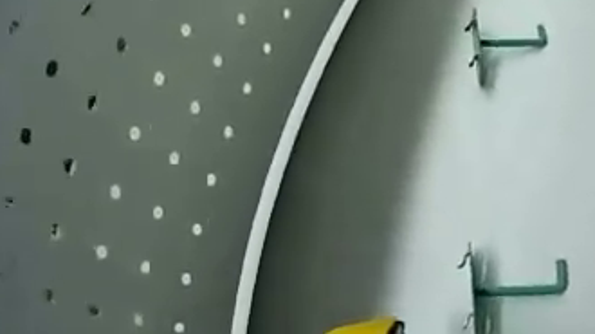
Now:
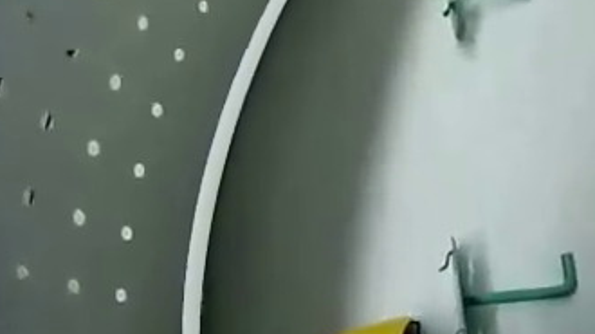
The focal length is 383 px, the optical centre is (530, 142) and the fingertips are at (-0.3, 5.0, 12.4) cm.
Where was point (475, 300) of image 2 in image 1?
[485, 292]
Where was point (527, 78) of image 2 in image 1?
[538, 116]
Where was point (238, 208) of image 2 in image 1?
[294, 213]
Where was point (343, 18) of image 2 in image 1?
[385, 64]
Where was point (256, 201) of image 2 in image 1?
[309, 213]
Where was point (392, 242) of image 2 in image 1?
[421, 245]
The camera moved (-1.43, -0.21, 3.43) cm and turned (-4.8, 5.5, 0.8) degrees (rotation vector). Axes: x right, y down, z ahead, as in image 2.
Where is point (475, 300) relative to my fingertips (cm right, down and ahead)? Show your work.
Same point in image 1: (485, 292)
Lens distortion: small
Corrected for the turn = (485, 292) rotated by (4.8, -5.5, -0.8) degrees = (451, 259)
Shift in y = 259 - 300 = -41 px
Pixels from centre = 259 - 142 = 117 px
Depth = (focal length * move down - pixels from centre * move ahead) / shift = (383 * (-0.21) - 117 * 3.43) / (-41) = (-80.43 - 401.31) / (-41) = -481.74 / (-41) = 11.7 cm
Right of the camera ≈ -1.8 cm
Down from the camera ≈ 5.2 cm
From the fingertips = (right, down, depth) - fingertips = (-1.8, 5.2, 11.7) - (-0.3, 5.0, 12.4) = (-1.5, 0.2, -0.7) cm
If I closed now, would that point be between the fingertips? yes
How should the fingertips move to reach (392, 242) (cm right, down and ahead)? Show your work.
Same point in image 1: (421, 245)
Lens distortion: large, but it mostly cancels out here
Corrected for the turn = (421, 245) rotated by (4.8, -5.5, -0.8) degrees = (384, 216)
Shift in y = 216 - 242 = -26 px
Pixels from centre = 216 - 142 = 74 px
Depth = (focal length * move down - pixels from centre * move ahead) / shift = (383 * (-0.21) - 74 * 3.43) / (-26) = (-80.43 - 253.82) / (-26) = -334.25 / (-26) = 12.9 cm
Right of the camera ≈ -5.0 cm
Down from the camera ≈ 3.6 cm
From the fingertips = (right, down, depth) - fingertips = (-5.0, 3.6, 12.9) - (-0.3, 5.0, 12.4) = (-4.7, -1.4, 0.5) cm
If I closed now, would that point be between the fingertips? maybe
